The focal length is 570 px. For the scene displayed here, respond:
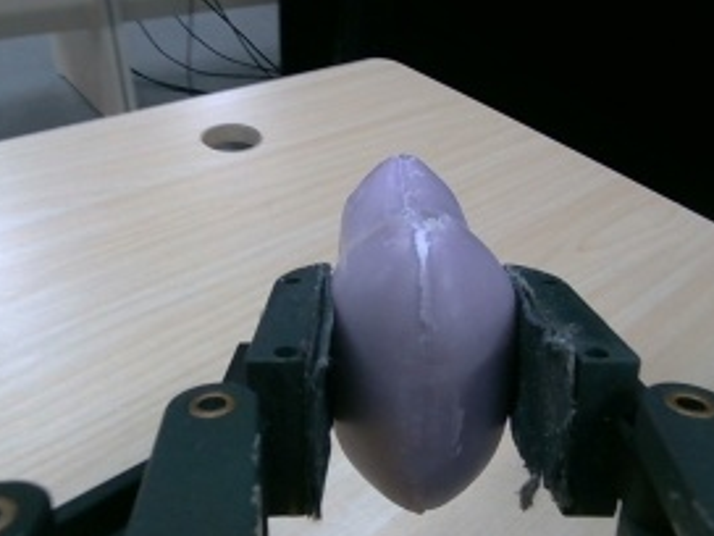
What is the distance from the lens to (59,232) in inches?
14.63

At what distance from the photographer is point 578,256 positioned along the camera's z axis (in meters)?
0.407

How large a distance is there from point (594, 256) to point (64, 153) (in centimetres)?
40.9

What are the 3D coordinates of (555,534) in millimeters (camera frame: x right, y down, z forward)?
(87, 116, 245)

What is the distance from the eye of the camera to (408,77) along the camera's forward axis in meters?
0.637

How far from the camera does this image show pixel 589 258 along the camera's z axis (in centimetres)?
40.6

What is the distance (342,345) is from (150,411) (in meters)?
0.218

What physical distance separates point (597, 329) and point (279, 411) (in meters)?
0.045

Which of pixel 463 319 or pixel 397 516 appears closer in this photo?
pixel 463 319

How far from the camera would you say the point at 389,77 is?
2.070 ft

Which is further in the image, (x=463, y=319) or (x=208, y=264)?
(x=208, y=264)

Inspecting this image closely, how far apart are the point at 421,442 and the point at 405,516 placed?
0.184m

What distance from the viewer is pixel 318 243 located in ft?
1.279

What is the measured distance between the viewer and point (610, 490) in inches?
3.00

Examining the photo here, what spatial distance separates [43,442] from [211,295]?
4.60 inches

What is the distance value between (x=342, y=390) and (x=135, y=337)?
0.250 m

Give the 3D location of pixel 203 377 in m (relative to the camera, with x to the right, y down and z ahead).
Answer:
(-0.078, 0.056, 0.293)

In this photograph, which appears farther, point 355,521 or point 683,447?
point 355,521

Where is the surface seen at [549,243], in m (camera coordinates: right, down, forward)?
(0.142, -0.018, 0.417)

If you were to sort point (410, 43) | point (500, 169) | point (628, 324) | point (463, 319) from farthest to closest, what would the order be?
point (410, 43), point (500, 169), point (628, 324), point (463, 319)

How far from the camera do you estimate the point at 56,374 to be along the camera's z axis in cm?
28.7

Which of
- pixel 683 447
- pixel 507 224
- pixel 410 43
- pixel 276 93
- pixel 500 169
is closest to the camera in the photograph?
pixel 683 447

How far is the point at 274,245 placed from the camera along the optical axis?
1.252ft
